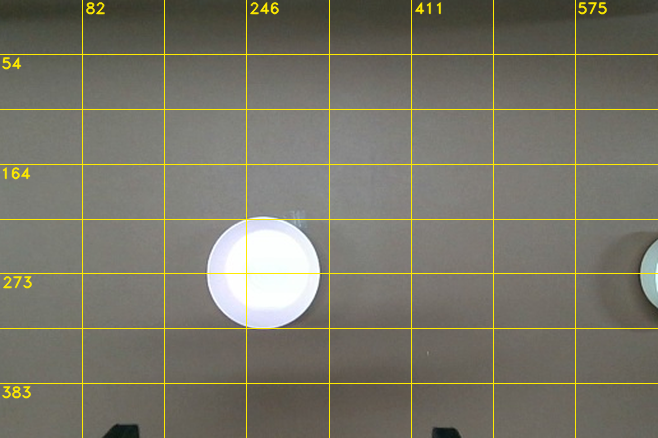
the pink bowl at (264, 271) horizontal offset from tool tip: 5.3 cm to the left
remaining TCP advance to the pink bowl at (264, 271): 40.5 cm
